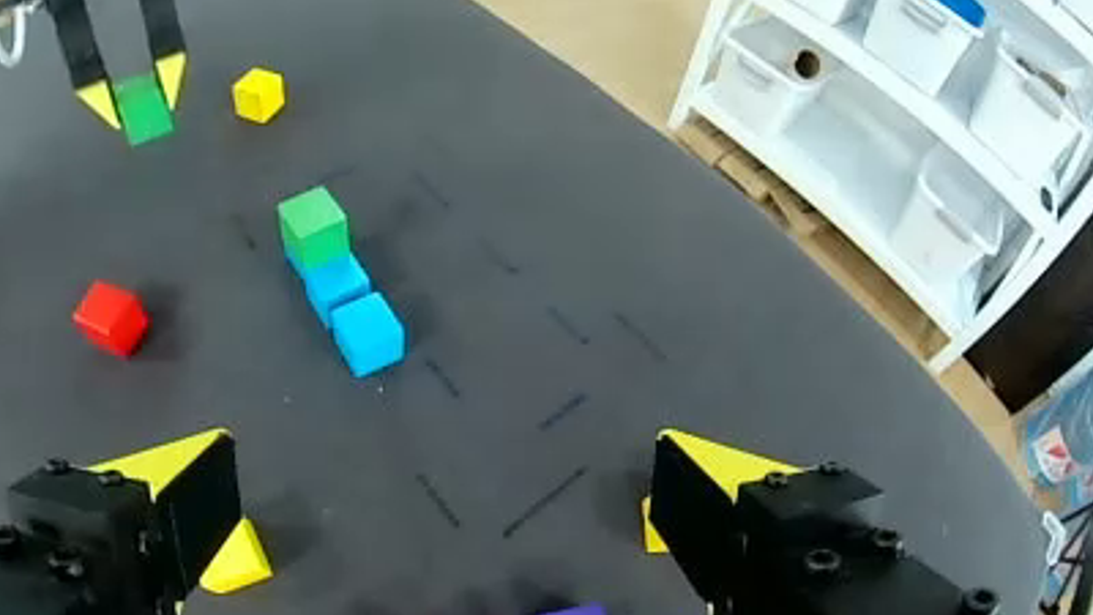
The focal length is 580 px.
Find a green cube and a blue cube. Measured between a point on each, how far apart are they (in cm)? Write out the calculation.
Green cube: at (312, 222), depth ≈ 30.8 cm
Blue cube: at (367, 326), depth ≈ 30.3 cm
Gap in the image plane ≈ 6.4 cm
Depth gap = 30.8 − 30.3 = 0.5 cm
Straight-line distance = √(gap in the image plane² + depth gap²) = √(6.4² + 0.5²) = 6.4 cm
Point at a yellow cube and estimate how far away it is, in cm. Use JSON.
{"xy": [258, 91], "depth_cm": 43.3}
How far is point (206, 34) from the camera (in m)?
0.54
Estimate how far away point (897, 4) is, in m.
0.96
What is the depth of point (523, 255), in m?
0.39
